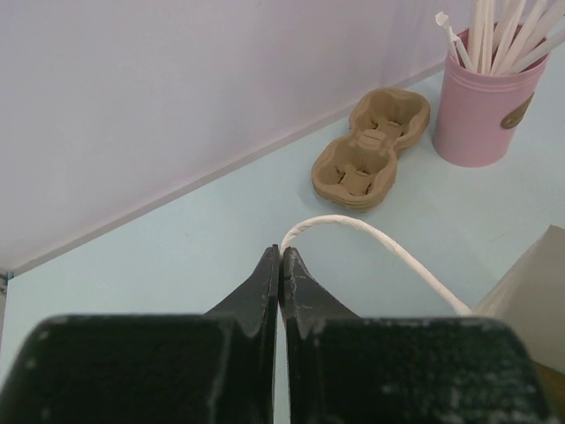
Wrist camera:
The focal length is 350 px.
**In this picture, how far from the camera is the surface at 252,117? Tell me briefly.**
The surface at 252,117 sits 0.574 metres from the camera.

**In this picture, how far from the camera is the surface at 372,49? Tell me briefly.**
The surface at 372,49 sits 0.566 metres from the camera.

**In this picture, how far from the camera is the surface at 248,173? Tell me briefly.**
The surface at 248,173 sits 0.594 metres from the camera.

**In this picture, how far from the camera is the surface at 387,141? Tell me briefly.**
The surface at 387,141 sits 0.485 metres from the camera.

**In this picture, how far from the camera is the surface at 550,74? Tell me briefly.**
The surface at 550,74 sits 0.555 metres from the camera.

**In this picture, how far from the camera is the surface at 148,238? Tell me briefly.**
The surface at 148,238 sits 0.570 metres from the camera.

